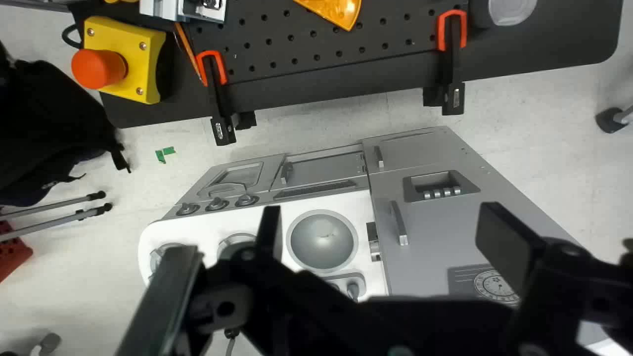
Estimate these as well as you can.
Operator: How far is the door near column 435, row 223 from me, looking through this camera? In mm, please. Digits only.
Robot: 603
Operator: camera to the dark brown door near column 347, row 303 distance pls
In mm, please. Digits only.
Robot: dark brown door not visible
